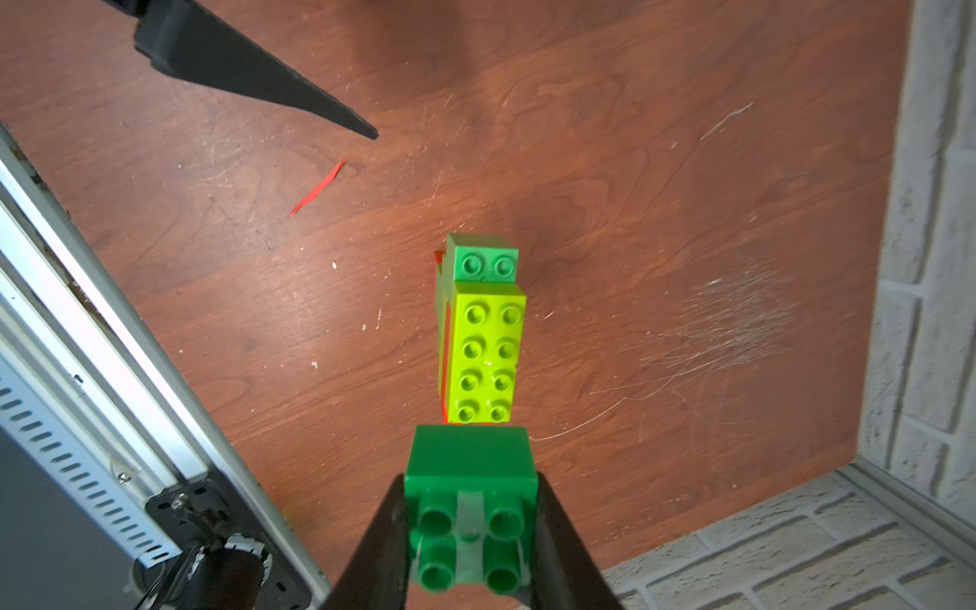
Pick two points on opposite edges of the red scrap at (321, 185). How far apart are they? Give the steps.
Actual size ≈ 5.6 cm
Opposite edges: (294, 214), (345, 162)
Apparent size = √((345 − 294)² + (214 − 162)²) = 73 px
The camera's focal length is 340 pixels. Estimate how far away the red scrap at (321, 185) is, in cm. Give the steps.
Depth = focal length × actual size / apparent size = 340 × 5.6 / 73 = 26.1 cm
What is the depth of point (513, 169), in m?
0.287
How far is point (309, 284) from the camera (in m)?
0.291
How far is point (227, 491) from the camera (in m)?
0.343
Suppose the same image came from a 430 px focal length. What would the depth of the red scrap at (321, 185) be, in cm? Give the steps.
Depth = focal length × actual size / apparent size = 430 × 5.6 / 73 = 33.0 cm
